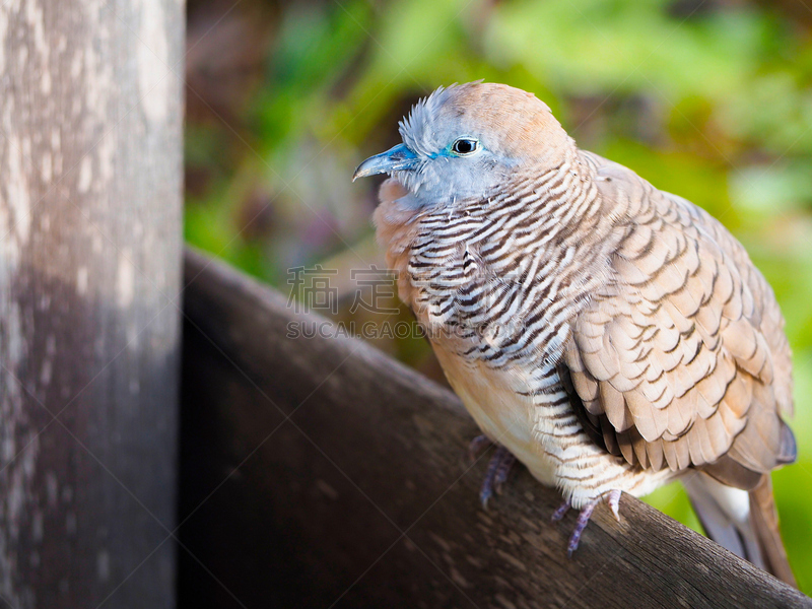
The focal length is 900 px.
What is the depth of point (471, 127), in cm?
15.7
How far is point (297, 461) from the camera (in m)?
0.189
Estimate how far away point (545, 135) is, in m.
0.157
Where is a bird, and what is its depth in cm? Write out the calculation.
Pixel: (589, 317)
Endpoints: (406, 118), (796, 585)
Apparent size = √((796 − 406)² + (585 − 118)²) = 608 px
Actual size ≈ 11.0 cm
Distance = focal length × actual size ÷ apparent size = 900 × 11.0 ÷ 608 = 16.3 cm
